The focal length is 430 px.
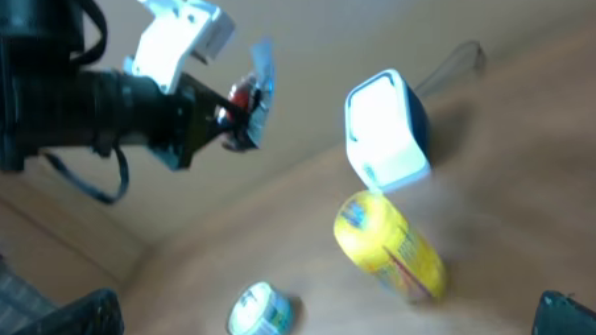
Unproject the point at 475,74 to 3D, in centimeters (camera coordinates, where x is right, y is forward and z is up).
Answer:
(24.1, 56.0, 12.6)

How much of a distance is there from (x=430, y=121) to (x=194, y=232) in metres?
0.59

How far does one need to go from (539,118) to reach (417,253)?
0.661 feet

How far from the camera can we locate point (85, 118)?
28.9cm

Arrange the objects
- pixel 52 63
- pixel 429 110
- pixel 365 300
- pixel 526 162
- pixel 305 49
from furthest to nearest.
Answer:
pixel 305 49 → pixel 429 110 → pixel 365 300 → pixel 526 162 → pixel 52 63

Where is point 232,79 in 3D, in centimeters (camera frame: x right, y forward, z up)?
(-10.7, 71.4, 14.6)

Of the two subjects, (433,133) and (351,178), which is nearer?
(433,133)

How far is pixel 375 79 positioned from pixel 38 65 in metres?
0.38

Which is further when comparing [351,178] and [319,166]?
[319,166]

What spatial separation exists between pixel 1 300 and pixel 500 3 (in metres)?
0.72

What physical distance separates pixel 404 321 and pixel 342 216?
0.11 metres

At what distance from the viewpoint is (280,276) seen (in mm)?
569

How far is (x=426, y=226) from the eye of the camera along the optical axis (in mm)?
429

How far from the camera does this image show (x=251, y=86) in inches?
16.63

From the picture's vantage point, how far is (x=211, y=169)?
879 mm

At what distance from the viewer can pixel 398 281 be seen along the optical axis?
1.155 ft

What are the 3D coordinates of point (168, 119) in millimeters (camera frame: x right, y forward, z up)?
(-99, 336, 37)

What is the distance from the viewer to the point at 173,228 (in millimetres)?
1067

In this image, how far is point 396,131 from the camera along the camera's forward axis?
1.578 feet

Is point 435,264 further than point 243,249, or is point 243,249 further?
point 243,249

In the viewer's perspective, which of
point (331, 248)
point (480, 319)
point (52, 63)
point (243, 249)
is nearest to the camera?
point (52, 63)

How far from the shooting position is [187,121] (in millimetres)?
334

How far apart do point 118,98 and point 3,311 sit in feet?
1.38
